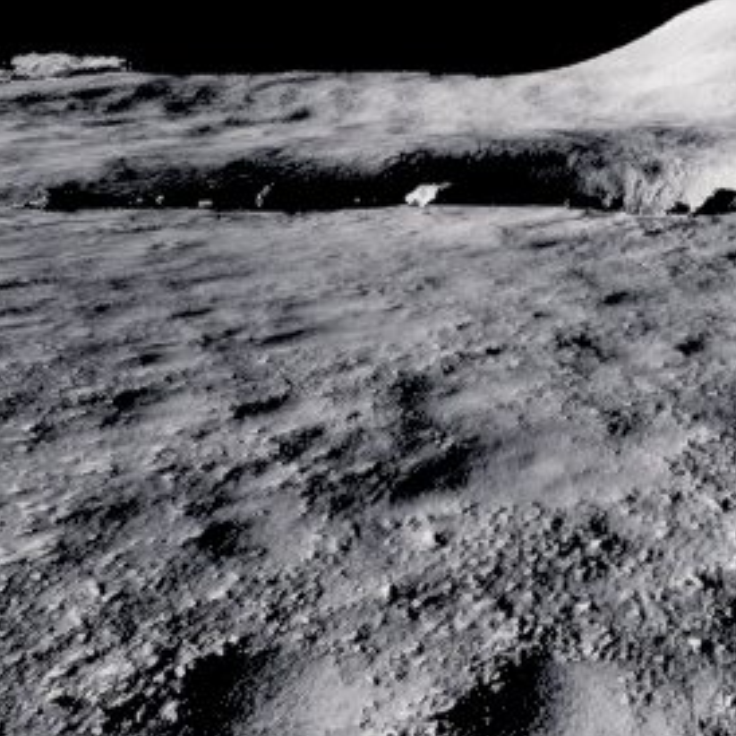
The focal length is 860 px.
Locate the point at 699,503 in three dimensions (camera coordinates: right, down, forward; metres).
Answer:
(1.87, 0.77, 4.59)

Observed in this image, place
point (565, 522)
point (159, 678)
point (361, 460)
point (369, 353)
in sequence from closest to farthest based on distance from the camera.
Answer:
point (159, 678)
point (565, 522)
point (361, 460)
point (369, 353)

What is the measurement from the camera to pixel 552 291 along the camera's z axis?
35.7 ft

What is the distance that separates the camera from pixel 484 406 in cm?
651

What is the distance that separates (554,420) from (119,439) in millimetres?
2966

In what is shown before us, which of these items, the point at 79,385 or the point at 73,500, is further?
the point at 79,385

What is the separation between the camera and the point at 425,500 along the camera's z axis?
493 centimetres

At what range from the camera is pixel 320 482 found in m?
5.31

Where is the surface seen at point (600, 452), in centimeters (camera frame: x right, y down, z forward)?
(155, 56, 551)

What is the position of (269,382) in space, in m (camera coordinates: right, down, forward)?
(-0.76, 0.12, 7.55)

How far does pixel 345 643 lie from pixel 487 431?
2.72 meters

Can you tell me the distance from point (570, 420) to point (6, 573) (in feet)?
11.9

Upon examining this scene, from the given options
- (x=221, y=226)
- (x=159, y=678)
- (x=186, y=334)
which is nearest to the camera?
(x=159, y=678)

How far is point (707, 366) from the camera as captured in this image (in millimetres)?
7337

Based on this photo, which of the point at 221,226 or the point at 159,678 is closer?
the point at 159,678

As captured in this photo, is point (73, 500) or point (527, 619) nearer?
point (527, 619)

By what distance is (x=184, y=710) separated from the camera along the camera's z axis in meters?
3.21

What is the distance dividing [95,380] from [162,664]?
4.49 m

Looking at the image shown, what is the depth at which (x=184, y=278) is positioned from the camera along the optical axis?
13048mm

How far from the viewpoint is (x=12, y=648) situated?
368 centimetres

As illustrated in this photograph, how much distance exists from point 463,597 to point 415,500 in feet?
3.80

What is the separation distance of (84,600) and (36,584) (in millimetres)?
297

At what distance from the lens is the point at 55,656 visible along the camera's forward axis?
3.61 m
